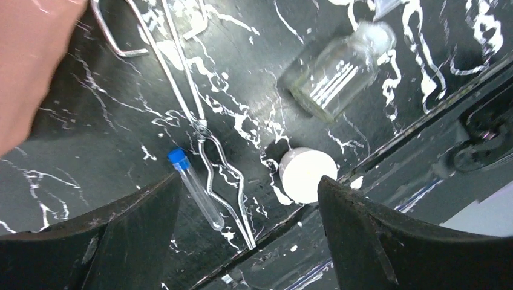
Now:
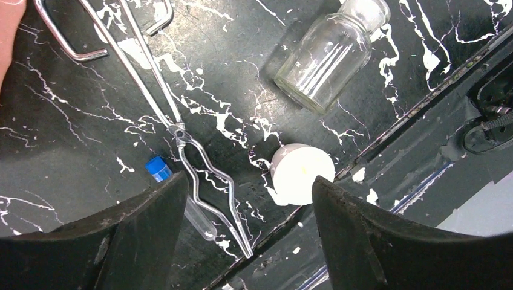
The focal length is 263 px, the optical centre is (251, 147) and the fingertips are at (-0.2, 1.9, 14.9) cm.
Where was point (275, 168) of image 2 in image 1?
[284, 168]
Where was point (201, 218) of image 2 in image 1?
[211, 208]
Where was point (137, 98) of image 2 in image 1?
[167, 94]
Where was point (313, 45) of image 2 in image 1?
[327, 62]
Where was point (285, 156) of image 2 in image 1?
[294, 158]
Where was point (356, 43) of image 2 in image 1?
[365, 65]
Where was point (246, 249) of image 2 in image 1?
[250, 242]
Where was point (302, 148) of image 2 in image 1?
[310, 151]
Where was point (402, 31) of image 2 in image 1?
[405, 58]
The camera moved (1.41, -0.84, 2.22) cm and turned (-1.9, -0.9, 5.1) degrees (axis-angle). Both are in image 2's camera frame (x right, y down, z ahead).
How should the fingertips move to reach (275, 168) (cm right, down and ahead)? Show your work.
Same point in image 1: (284, 168)
Lens distortion: small, but the shift is too small to rely on once the turn is undone
Depth: about 19.9 cm
Right of the camera = (x - centre x) * depth / focal length = (275 - 251) * 19.9 / 263 = 1.8 cm
Down from the camera = (y - centre y) * depth / focal length = (168 - 147) * 19.9 / 263 = 1.6 cm
From the fingertips = (right, down, depth) - fingertips = (1.8, 1.6, 19.9) - (-0.2, 1.9, 14.9) = (2.0, -0.3, 5.0) cm
Between the fingers? no
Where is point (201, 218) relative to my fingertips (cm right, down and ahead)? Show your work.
Same point in image 1: (211, 208)
Lens distortion: small
With the camera's turn undone = (211, 208) rotated by (1.9, 0.9, -5.1) degrees = (221, 202)
Disparity in x = 221 - 201 = 20 px
Pixels from centre = 221 - 251 = -30 px
Depth = (focal length * move right - pixels from centre * move ahead) / disparity = (263 * 1.41 - (-30) * 2.22) / 20 = (370.83 - (-66.6)) / 20 = 437.43 / 20 = 21.9 cm
Right of the camera = (x - centre x) * depth / focal length = (201 - 251) * 21.9 / 263 = -4.2 cm
Down from the camera = (y - centre y) * depth / focal length = (218 - 147) * 21.9 / 263 = 5.9 cm
From the fingertips = (right, down, depth) - fingertips = (-4.2, 5.9, 21.9) - (-0.2, 1.9, 14.9) = (-4.0, 4.0, 7.0) cm
Between the fingers? no
